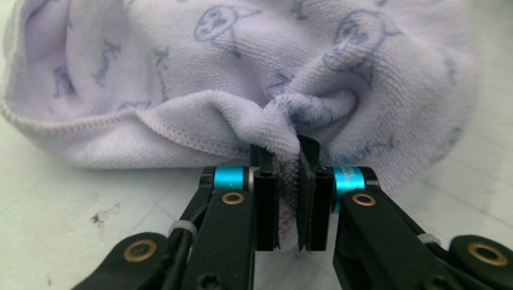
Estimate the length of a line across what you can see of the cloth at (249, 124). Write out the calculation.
Actual span ≈ 15.8 cm
Edges: (12, 124), (463, 124)
Span in the image = 463 − 12 = 451 px
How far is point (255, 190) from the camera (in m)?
0.08
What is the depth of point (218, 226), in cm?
6.1
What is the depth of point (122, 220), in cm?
11.5
